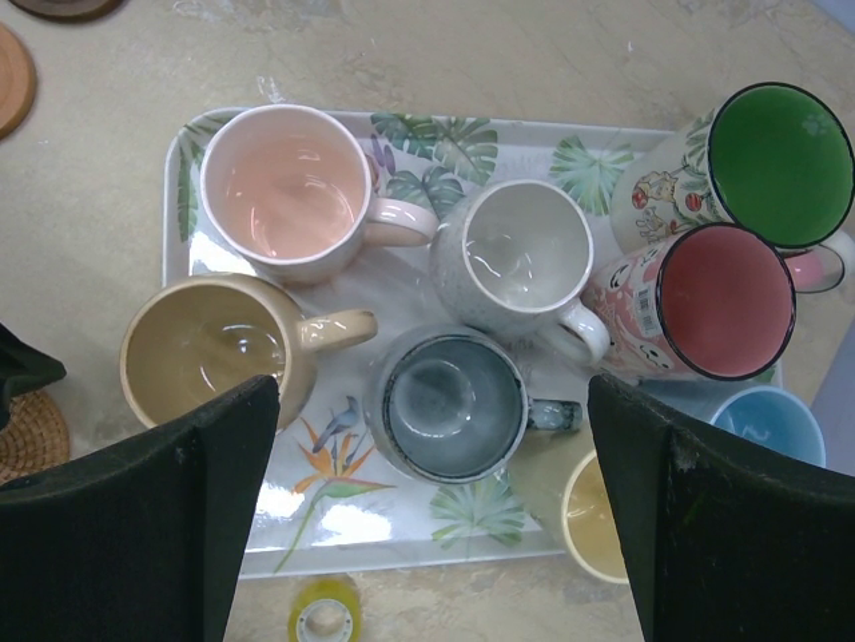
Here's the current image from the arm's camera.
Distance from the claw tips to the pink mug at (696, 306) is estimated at 27.4 cm.
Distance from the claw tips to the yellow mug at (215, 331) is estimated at 22.3 cm.
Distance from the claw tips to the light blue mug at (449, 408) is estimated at 21.5 cm.
